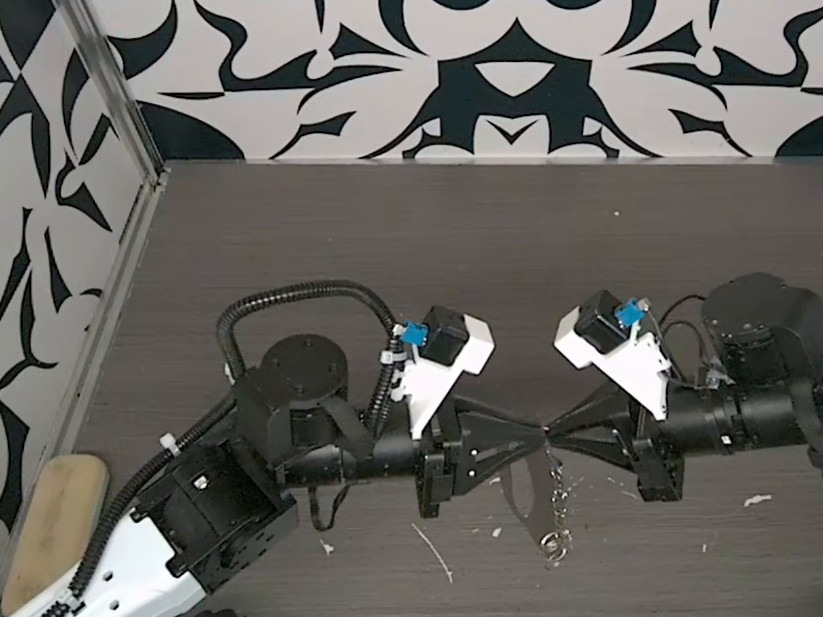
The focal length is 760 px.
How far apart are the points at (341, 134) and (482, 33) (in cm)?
29.4
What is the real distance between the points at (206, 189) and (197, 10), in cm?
28.9
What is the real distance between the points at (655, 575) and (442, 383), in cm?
46.3
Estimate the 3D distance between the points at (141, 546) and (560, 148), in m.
0.918
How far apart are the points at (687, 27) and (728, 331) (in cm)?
74.3
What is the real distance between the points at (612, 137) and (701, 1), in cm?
26.6
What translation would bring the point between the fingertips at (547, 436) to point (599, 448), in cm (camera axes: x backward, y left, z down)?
1.9, -3.8, 0.4
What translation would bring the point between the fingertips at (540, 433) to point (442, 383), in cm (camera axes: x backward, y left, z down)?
6.4, 7.4, -5.2
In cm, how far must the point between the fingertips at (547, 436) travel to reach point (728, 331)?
19.4
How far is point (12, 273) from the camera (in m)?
0.922
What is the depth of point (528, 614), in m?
0.808
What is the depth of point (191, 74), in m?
1.147
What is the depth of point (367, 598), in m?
0.827
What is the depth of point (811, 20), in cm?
108.2
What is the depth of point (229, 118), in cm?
121.0
